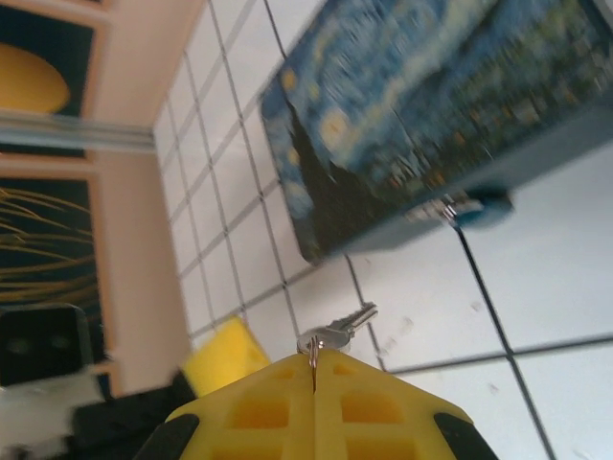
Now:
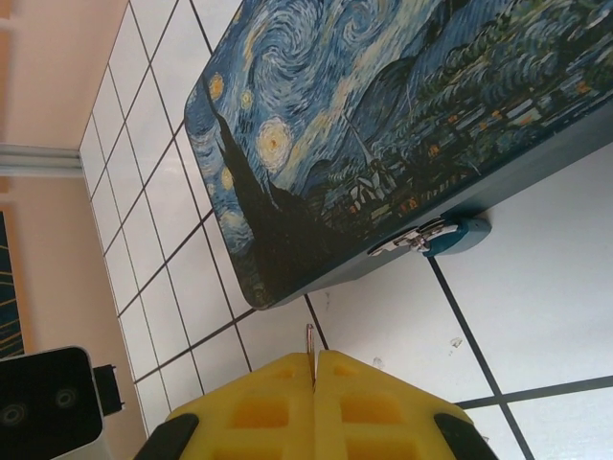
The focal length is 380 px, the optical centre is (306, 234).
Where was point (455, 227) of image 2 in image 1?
[477, 201]
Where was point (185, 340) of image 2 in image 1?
[239, 301]
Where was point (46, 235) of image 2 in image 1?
[121, 202]
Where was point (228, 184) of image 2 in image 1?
[294, 161]
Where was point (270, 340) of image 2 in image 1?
[315, 302]
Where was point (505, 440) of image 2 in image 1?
[511, 389]
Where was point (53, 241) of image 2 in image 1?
[126, 209]
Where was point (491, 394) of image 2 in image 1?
[503, 350]
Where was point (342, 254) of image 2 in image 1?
[383, 219]
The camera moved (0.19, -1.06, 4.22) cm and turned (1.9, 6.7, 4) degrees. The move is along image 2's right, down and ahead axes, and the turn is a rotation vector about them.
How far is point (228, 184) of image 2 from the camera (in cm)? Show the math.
In image 1: (294, 161)
Lens distortion: small
Corrected for the turn = (294, 161) rotated by (-1.9, -6.7, -4) degrees = (245, 176)
Disparity in x = 245 - 228 = 17 px
Pixels from centre = 245 - 306 = -61 px
Depth = (focal length × move right - pixels from centre × move ahead) / disparity = (380 × 0.19 - (-61) × 4.22) / 17 = (72.2 - (-257.42)) / 17 = 329.62 / 17 = 19.4 cm
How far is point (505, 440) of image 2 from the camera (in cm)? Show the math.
In image 1: (511, 389)
Lens distortion: small
Corrected for the turn = (511, 389) rotated by (-1.9, -6.7, -4) degrees = (469, 382)
Disparity in y = 382 - 440 = -58 px
Pixels from centre = 382 - 234 = 148 px
Depth = (focal length × move down - pixels from centre × move ahead) / disparity = (380 × (-1.06) - 148 × 4.22) / (-58) = (-402.8 - 624.56) / (-58) = -1027.36 / (-58) = 17.7 cm
